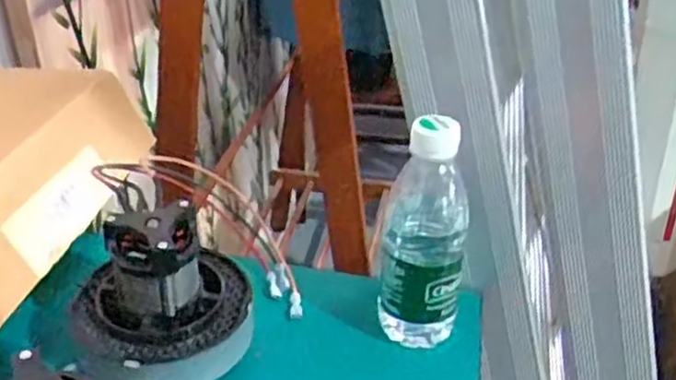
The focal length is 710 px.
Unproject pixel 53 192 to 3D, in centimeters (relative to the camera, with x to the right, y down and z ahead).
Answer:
(-22.6, 0.2, 56.8)

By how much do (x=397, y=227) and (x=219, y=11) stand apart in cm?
119.8

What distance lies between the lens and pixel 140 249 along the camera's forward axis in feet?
1.55

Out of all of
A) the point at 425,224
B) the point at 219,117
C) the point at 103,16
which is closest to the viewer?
the point at 425,224

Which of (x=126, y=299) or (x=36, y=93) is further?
(x=36, y=93)

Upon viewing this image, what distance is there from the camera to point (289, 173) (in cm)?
191.5

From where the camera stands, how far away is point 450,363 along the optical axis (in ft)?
1.74

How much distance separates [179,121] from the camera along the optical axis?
145.8cm

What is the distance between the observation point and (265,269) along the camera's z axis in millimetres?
591

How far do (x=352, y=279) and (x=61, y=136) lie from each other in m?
0.30

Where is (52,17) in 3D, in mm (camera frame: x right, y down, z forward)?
(-392, -237, 977)

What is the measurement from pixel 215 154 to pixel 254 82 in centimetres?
21.6

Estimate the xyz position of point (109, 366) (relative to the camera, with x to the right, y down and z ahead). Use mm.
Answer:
(-150, 115, 466)

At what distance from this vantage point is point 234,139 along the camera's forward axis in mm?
1674

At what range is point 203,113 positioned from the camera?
1.51 metres

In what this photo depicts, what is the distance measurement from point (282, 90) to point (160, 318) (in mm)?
1345

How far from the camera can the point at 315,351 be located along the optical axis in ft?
1.76

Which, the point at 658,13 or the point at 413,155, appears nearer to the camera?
the point at 413,155

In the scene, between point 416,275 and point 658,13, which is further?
point 658,13

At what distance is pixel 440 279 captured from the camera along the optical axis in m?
0.51

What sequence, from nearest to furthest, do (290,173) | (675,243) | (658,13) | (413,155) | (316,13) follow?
(413,155) → (316,13) → (658,13) → (675,243) → (290,173)

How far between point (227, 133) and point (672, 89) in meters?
0.94

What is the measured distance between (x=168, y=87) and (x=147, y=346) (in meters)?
0.98
